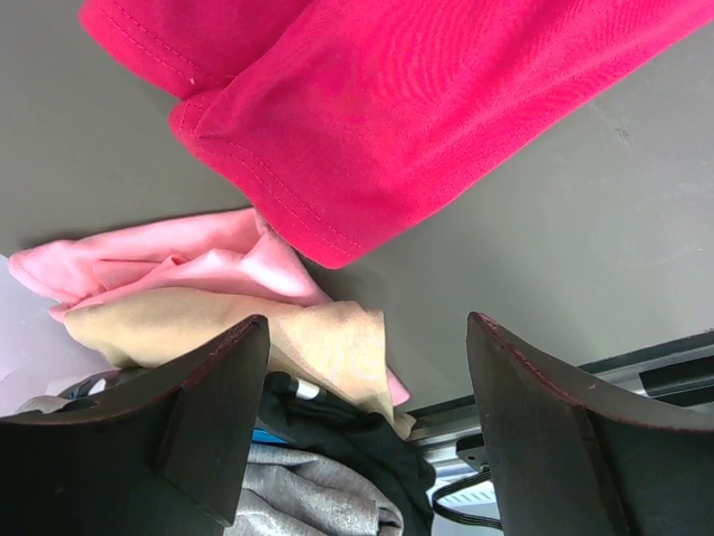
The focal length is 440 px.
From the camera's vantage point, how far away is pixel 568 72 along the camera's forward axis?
0.466ft

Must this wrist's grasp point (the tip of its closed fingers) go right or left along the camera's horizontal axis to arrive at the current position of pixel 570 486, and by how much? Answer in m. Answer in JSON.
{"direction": "right", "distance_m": 0.034}

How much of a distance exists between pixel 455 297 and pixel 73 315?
21.1 centimetres

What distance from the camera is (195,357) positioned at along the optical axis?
0.102 metres

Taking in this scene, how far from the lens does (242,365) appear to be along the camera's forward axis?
0.120 metres

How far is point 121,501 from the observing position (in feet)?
0.212

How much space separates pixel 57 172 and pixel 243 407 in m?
0.193

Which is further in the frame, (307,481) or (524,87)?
(307,481)

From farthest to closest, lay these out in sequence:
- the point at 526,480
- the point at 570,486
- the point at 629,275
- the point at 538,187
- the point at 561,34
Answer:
the point at 629,275 > the point at 538,187 > the point at 561,34 > the point at 526,480 > the point at 570,486

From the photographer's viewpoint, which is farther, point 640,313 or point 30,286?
point 30,286

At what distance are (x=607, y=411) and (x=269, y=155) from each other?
0.150m

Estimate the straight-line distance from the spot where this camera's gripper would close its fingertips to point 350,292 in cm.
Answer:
10.7

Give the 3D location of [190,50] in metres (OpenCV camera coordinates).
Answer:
(-0.064, -0.081, 0.161)

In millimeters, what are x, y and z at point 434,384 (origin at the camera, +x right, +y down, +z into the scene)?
(51, 82, 308)

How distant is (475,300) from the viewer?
0.800 ft

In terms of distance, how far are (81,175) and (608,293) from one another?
0.283m

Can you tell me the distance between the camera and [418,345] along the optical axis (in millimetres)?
281

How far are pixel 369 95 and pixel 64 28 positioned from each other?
132 mm

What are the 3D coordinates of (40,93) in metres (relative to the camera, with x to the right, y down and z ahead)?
(-0.149, -0.081, 0.199)

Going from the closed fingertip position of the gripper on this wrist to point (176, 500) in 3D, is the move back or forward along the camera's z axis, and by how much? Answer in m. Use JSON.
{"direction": "back", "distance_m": 0.069}

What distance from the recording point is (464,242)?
0.217 meters

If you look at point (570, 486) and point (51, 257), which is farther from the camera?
point (51, 257)

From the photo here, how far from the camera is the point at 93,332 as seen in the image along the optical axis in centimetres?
23.3

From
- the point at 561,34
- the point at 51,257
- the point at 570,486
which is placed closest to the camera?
the point at 570,486

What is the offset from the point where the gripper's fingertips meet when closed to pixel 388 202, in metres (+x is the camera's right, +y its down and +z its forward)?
(0.010, -0.048, 0.039)

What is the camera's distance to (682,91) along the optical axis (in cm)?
15.3

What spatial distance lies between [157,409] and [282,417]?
13.4 cm
